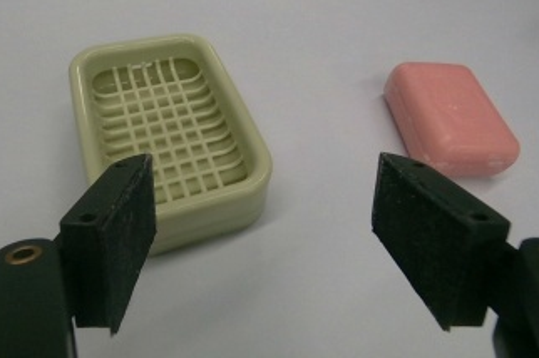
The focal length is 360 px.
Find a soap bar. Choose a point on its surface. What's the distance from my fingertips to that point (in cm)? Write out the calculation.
Where the fingertips would meet: pixel (258, 181), depth ≈ 11.4 cm
Soap bar: pixel (456, 132), depth ≈ 20.1 cm
Forward = object depth - fingertip depth = 20.1 - 11.4 = 8.7 cm
Right of the fingertips ≈ 11.7 cm
Down from the fingertips ≈ -2.1 cm
Total distance = sqrt(forward^2 + right^2 + down^2) = sqrt(8.7^2 + 11.7^2 + (-2.1)^2) = 14.7 cm
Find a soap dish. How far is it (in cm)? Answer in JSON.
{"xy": [158, 101], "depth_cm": 21.3}
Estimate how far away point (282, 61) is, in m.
0.269
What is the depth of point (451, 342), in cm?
16.0
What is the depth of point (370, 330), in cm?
16.1
